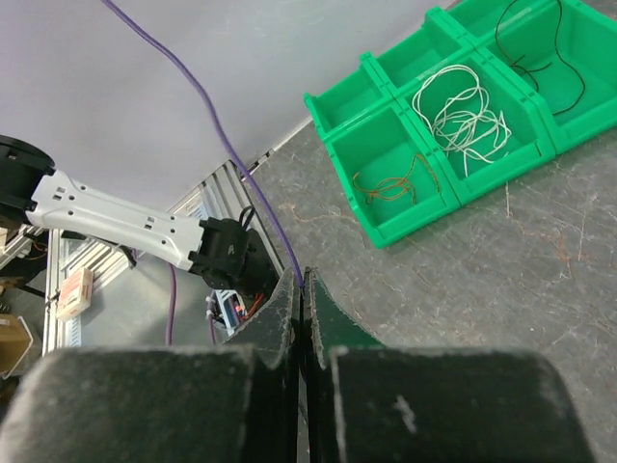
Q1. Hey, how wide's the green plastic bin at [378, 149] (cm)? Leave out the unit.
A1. 11.7

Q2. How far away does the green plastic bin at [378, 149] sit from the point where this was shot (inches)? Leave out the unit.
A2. 23.3

